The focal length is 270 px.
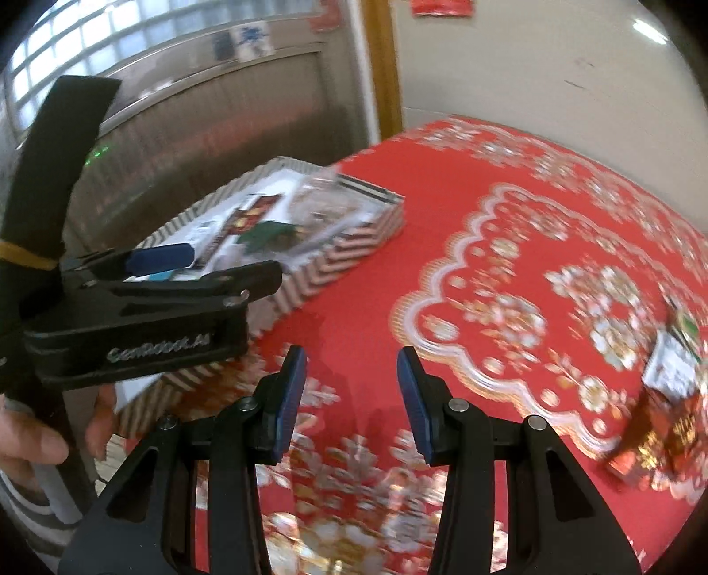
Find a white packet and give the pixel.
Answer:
(672, 367)

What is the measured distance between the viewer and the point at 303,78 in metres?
0.453

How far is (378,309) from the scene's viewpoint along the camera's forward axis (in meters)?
0.206

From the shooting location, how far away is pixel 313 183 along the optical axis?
0.894 feet

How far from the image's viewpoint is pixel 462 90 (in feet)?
1.640

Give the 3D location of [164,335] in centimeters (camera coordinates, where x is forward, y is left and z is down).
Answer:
(7.3, 6.1, 1.5)

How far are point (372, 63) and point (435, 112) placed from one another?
214 mm

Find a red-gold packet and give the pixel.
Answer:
(651, 442)

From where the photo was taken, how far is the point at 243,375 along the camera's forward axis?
18.4 centimetres

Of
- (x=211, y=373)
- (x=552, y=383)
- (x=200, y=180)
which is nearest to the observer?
(x=552, y=383)

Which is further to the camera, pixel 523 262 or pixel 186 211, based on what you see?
pixel 186 211

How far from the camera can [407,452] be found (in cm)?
13.6

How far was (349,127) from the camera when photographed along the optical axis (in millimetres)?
623

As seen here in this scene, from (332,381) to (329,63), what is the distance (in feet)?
2.145

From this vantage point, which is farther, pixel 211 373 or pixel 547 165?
pixel 547 165

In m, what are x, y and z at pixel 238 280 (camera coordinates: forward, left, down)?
(0.116, 0.051, -0.004)

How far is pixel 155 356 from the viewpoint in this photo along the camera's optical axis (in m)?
0.072

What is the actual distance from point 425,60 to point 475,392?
2.460 ft

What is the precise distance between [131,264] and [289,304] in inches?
4.80
